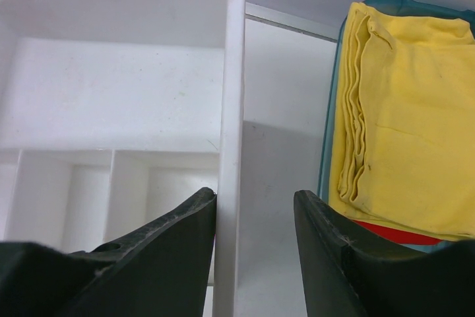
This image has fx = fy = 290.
Looking at a transparency of this image from the side where it reads correctly, is the yellow cloth seen at [427, 178] to the left or right? Answer in JSON.
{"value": "right"}
To move the white drawer organizer seen at [106, 102] toward the middle of the image, do I slide it left or right? Answer in JSON.
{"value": "right"}
Scanning the photo from its right edge to its left, does the centre come before or after the white drawer organizer seen at [106, 102]? Answer in JSON.
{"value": "before"}
